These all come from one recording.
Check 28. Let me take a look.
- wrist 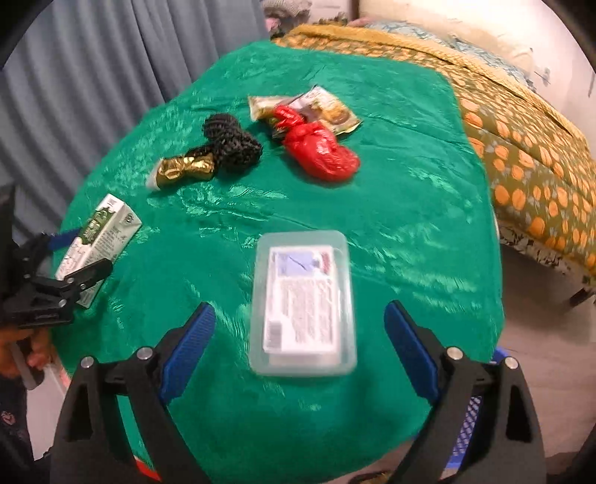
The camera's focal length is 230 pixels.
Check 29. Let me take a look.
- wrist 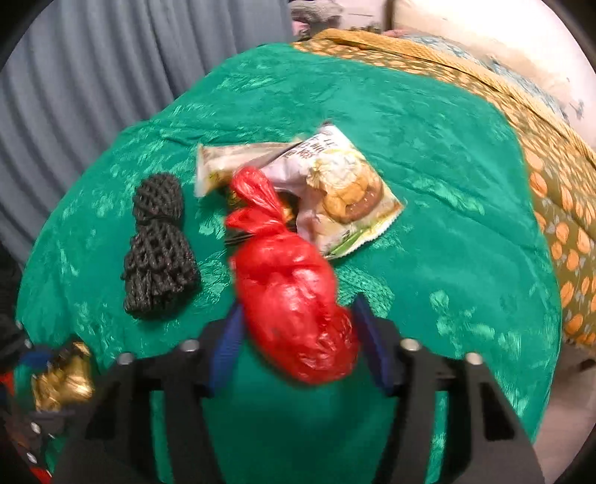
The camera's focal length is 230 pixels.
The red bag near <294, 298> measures 46 mm across.
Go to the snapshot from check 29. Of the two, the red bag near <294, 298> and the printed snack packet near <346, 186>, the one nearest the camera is the red bag.
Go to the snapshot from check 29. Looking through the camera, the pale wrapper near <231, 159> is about 145 mm away.
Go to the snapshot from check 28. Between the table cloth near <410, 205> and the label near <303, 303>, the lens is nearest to the label.
